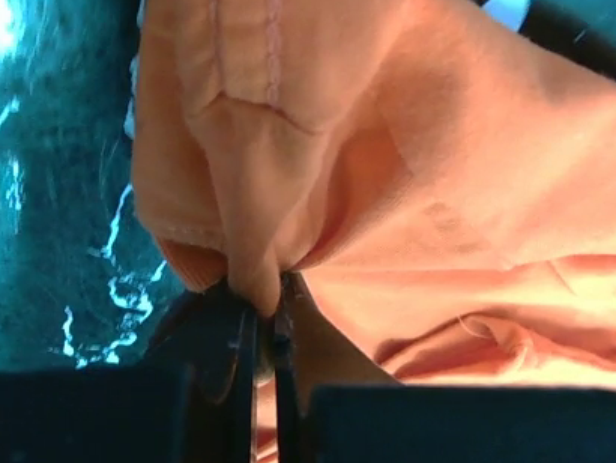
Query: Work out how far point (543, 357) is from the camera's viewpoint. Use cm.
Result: 18.8 cm or so.
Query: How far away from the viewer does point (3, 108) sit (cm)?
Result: 9.9 cm.
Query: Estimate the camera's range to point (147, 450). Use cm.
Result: 3.2 cm, roughly.
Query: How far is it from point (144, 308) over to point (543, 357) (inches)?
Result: Just about 4.8 in.
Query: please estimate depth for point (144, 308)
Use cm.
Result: 15.8 cm, roughly.
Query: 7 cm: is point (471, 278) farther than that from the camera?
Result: yes
